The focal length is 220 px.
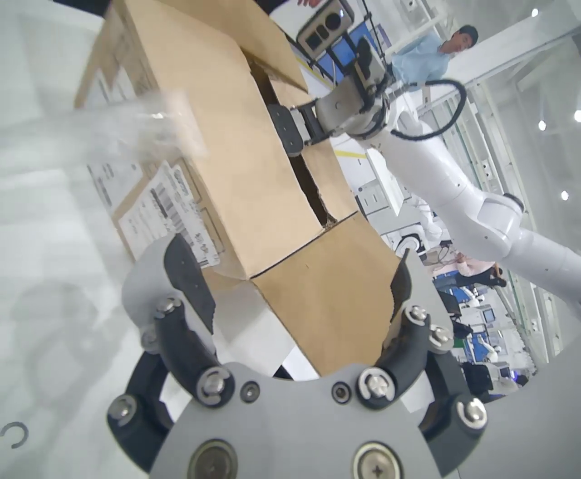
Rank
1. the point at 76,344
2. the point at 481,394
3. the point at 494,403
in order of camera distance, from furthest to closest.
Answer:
the point at 481,394 > the point at 494,403 > the point at 76,344

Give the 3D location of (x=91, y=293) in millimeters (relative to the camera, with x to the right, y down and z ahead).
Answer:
(-195, 52, 196)

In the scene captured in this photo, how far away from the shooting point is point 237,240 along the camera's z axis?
14.9 centimetres

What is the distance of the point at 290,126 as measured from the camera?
0.803 ft

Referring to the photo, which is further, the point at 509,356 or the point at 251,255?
the point at 509,356

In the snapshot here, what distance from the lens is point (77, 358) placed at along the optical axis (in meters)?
0.174

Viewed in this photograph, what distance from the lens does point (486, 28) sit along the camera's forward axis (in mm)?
3652

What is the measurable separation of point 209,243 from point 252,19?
300 millimetres

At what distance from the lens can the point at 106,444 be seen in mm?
169

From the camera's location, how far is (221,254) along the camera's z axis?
0.509ft

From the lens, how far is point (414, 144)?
1.114 feet

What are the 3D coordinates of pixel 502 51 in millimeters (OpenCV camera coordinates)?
(3718, -3419, 3387)

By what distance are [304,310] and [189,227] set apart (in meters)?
0.108

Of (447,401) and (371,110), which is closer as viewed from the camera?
(447,401)

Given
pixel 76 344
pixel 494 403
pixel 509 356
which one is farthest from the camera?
pixel 509 356

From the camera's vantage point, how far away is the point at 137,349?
0.693 ft

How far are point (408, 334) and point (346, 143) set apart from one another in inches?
157.46

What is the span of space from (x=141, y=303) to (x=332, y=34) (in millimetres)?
320

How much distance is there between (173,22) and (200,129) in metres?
0.095

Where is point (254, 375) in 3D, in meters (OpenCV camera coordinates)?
(-0.012, 0.039, 0.061)

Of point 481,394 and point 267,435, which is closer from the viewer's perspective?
point 267,435

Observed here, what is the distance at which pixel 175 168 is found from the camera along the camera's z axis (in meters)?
0.149

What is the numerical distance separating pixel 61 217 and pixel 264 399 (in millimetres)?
265
